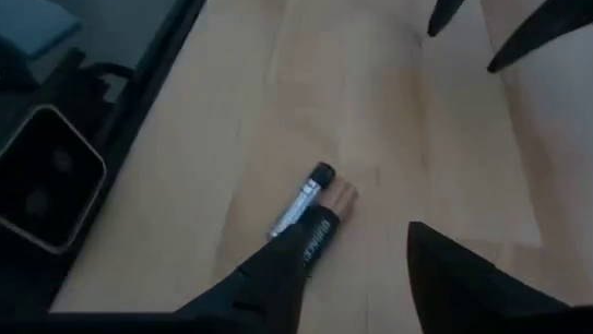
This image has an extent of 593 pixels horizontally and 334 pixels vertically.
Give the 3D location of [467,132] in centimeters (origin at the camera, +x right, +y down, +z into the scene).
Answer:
(8.8, -1.8, 17.9)

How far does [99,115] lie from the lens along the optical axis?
183mm

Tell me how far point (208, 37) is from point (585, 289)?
0.762 ft

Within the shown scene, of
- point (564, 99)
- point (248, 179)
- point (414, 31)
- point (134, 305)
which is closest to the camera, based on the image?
point (134, 305)

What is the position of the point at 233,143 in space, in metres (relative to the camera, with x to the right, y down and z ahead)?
(-0.031, -0.011, 0.177)

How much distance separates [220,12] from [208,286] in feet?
0.599

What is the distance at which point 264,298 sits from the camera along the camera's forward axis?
0.063 m

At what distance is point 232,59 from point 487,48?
0.517 ft

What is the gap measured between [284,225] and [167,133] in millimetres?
80

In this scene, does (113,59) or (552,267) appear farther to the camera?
(113,59)

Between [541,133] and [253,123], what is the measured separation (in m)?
0.149

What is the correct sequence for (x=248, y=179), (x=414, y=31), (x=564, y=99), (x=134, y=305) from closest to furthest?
(x=134, y=305) → (x=248, y=179) → (x=564, y=99) → (x=414, y=31)

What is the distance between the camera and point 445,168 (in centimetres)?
16.6

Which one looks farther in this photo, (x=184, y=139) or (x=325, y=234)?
(x=184, y=139)

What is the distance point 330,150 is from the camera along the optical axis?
0.174 metres

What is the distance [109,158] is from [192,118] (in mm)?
44

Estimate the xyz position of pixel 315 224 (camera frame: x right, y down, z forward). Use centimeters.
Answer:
(0.8, 2.3, 14.4)

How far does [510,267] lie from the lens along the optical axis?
0.138 metres

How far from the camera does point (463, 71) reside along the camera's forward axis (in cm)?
20.5

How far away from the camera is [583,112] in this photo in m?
0.185

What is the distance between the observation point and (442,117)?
0.185 meters

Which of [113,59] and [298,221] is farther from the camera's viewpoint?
[113,59]

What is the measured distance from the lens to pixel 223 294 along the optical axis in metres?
0.065
